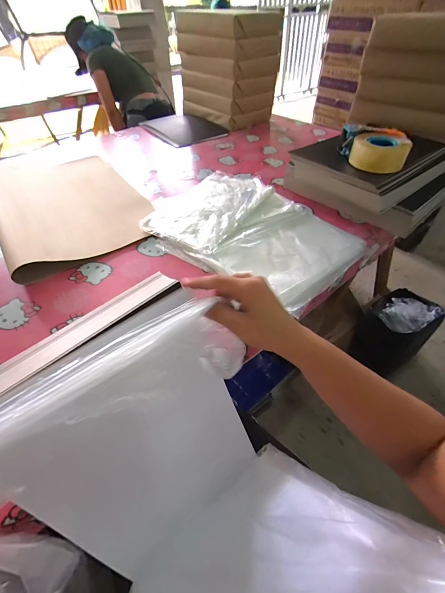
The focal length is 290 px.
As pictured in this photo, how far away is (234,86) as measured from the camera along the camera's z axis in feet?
3.722

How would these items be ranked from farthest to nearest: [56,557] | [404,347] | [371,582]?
[404,347]
[56,557]
[371,582]

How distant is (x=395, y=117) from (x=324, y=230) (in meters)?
0.588

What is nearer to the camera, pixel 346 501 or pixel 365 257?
pixel 346 501

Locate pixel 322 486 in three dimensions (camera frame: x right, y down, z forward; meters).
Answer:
(0.120, 0.230, 0.346)

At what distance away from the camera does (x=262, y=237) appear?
0.702 m

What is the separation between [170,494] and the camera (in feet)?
1.288

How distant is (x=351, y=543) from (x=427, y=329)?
115.1cm

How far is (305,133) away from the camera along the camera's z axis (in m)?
1.212

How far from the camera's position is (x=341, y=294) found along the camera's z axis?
1.223 meters

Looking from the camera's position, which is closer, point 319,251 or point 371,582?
point 371,582

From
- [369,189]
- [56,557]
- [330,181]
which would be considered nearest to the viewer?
[56,557]

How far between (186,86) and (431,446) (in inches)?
60.31

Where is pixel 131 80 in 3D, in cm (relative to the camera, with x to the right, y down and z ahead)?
(-50.6, -120.4, 159.9)

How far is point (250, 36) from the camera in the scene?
1.039 metres

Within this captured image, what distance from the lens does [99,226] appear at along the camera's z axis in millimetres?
721

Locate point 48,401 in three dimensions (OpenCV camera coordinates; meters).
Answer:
(-0.142, 0.085, 0.234)

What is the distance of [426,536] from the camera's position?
0.740 ft

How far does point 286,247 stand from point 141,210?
0.398 metres

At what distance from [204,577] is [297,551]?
0.462ft

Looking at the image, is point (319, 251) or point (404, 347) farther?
point (404, 347)

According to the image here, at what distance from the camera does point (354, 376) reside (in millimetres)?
317

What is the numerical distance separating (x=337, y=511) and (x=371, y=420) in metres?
0.101
